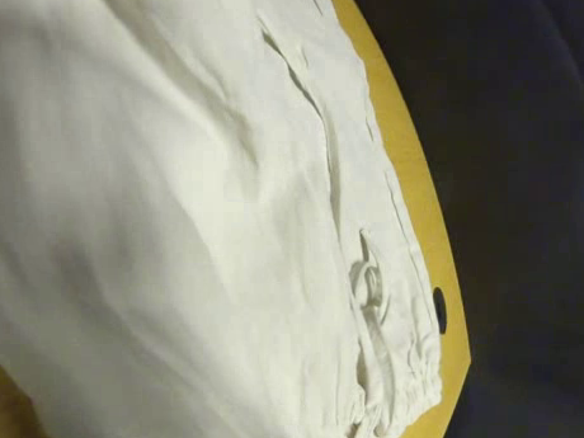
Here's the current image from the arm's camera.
the spot at pixel x=457, y=415 or the spot at pixel x=551, y=244 in front	the spot at pixel x=551, y=244
the spot at pixel x=481, y=437 range from camera	44.9 centimetres
the spot at pixel x=484, y=33 depth estimate	40.0 centimetres
lens-to-spot at pixel x=488, y=103 distance	42.6 centimetres
Distance (the spot at pixel x=457, y=415, the spot at pixel x=481, y=437)	5.3 centimetres
the spot at pixel x=477, y=258 distance from lens	47.9 centimetres
the spot at pixel x=491, y=168 z-depth	44.4 centimetres
